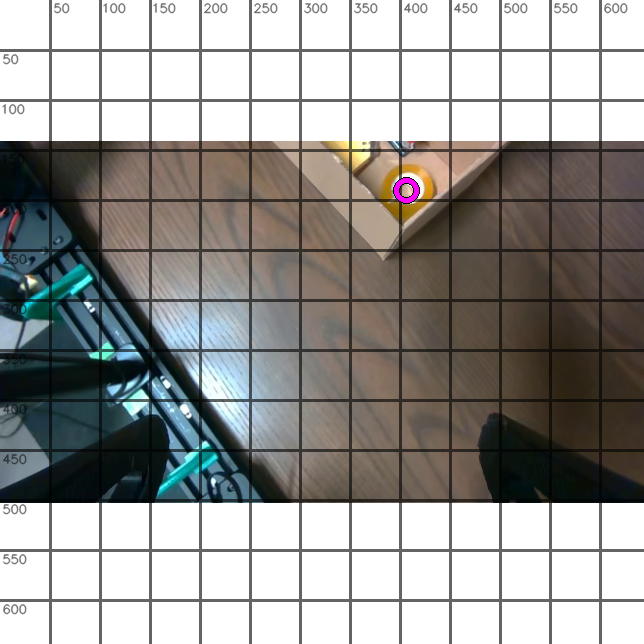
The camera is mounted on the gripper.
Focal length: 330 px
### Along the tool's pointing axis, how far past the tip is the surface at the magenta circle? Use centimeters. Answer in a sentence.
Along the tool axis, the surface at the magenta circle sits beyond the tool tip by 31.6 cm.

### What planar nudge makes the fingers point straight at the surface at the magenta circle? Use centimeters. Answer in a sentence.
Lining the jaws up with the surface at the magenta circle requires a translation of 9.5 cm right and 5.2 cm up.

